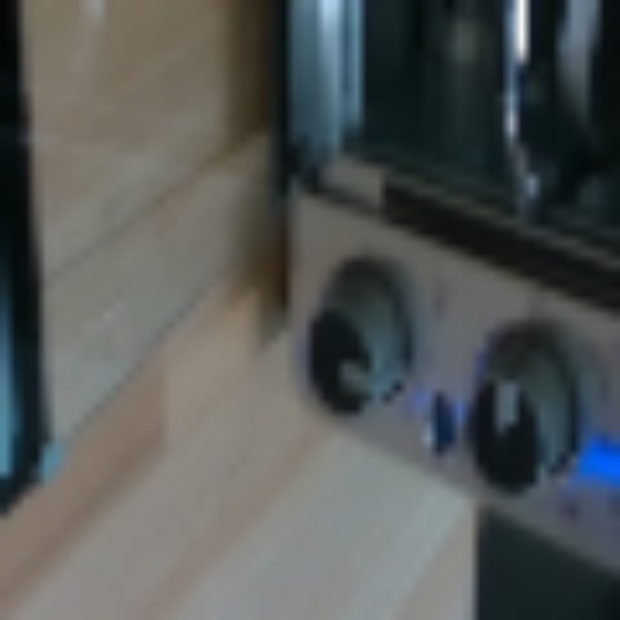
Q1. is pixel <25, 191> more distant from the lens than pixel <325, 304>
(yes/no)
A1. No.

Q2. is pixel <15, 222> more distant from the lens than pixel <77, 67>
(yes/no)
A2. No.

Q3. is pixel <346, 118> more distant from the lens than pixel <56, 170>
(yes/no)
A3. Yes.

